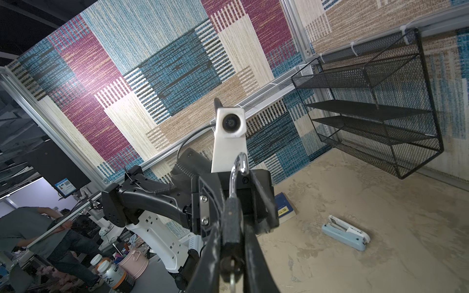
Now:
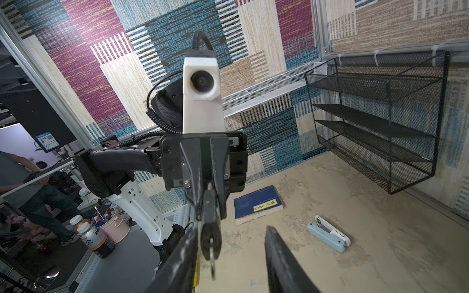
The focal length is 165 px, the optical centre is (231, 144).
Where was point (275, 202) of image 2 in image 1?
[286, 209]
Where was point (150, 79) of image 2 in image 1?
[149, 112]
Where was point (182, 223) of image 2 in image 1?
[198, 247]
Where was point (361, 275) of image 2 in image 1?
[388, 272]
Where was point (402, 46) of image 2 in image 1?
[375, 32]
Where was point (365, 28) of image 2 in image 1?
[338, 25]
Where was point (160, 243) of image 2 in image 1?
[176, 271]
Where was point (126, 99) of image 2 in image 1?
[130, 135]
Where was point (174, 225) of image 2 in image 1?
[189, 251]
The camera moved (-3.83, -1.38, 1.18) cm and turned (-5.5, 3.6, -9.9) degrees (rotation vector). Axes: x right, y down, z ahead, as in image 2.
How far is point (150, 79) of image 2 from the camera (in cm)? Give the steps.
Same point in image 1: (149, 112)
Lens distortion: small
Corrected for the turn = (149, 112) rotated by (5.5, -3.6, 9.9) degrees = (142, 78)
Disparity in x = 142 - 150 = -8 px, too small to triangulate
Estimated depth ≈ 64.0 cm
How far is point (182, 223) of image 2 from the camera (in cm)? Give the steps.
Same point in image 1: (198, 247)
Lens distortion: small, but non-square pixels can throw off triangulation
Estimated depth ≈ 73.2 cm
